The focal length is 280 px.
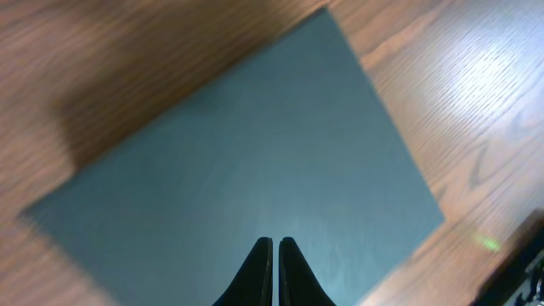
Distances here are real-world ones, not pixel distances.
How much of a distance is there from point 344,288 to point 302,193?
0.085 metres

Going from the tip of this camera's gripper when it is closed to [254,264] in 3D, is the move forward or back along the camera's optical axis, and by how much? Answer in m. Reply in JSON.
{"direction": "back", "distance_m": 0.024}

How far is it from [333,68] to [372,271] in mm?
151

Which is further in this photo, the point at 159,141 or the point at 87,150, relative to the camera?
the point at 87,150

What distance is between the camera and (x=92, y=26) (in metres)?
0.200

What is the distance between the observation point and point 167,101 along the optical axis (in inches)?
8.84

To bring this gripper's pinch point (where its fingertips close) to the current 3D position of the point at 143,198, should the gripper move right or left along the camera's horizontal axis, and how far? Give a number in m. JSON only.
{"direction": "left", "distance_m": 0.070}

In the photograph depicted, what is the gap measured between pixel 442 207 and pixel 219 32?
0.335 metres

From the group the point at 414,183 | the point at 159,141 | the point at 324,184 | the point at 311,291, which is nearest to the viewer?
the point at 311,291

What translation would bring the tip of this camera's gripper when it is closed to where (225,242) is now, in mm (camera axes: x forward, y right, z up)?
(72, -29, -20)

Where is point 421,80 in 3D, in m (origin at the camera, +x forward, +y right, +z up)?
(0.308, 0.165, 0.082)

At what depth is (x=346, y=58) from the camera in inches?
6.74

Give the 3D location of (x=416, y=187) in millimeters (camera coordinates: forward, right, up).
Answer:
(206, 107, -26)

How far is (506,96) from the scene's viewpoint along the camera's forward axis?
35.8 centimetres

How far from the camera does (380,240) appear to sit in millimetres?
205

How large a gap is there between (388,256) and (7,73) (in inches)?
11.89

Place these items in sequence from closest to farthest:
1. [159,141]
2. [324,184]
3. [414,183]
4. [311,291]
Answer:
[311,291] < [159,141] < [324,184] < [414,183]

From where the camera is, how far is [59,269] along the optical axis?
0.218 metres

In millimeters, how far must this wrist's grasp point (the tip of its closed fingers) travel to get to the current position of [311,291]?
37

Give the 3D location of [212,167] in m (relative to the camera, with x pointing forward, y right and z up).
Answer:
(0.157, -0.035, -0.008)

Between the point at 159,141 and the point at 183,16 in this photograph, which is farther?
the point at 183,16

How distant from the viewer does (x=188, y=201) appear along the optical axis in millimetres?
157

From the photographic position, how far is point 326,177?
18.1 centimetres

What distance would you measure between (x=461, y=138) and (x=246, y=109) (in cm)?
31.1

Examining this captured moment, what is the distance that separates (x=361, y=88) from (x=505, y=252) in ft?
1.389

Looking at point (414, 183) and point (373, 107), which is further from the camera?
point (414, 183)

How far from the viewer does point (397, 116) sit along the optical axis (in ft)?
0.999
